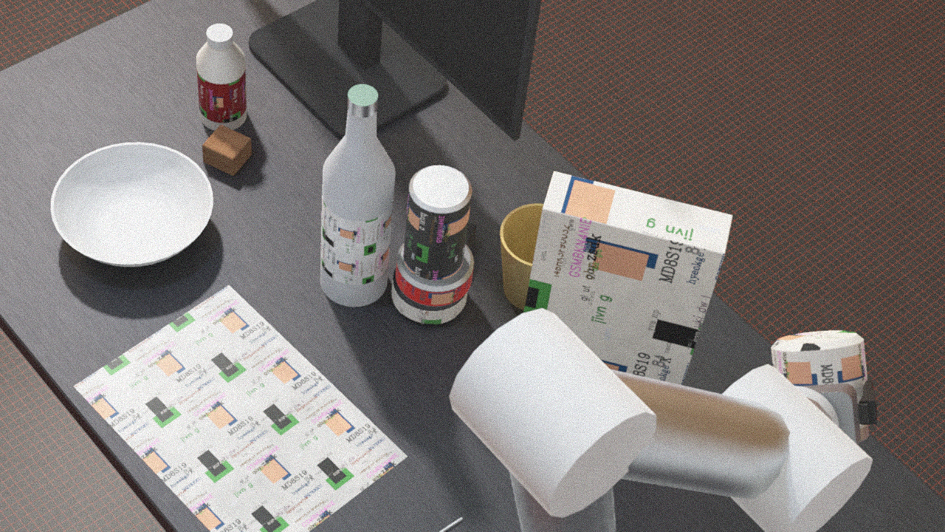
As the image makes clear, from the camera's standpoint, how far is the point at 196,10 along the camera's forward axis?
215.8 centimetres

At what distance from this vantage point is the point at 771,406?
1.298m

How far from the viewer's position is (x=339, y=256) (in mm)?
1823

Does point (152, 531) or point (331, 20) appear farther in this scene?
point (152, 531)

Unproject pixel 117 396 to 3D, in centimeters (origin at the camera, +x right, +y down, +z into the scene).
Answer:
(-37.6, 13.8, 178.8)

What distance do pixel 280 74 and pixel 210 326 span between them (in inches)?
15.20

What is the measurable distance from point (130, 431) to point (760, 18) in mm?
1830

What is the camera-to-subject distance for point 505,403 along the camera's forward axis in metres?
1.135

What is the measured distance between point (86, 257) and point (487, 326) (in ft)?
1.504

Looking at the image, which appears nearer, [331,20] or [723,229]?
[723,229]

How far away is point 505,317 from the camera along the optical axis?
6.224 ft

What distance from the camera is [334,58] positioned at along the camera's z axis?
83.14 inches

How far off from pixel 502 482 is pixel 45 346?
515 mm

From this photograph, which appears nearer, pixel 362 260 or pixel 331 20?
pixel 362 260

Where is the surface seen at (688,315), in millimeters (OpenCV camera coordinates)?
(217, 49, 1691)

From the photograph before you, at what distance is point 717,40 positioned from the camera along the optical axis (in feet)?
10.396

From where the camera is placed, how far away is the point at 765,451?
4.136ft
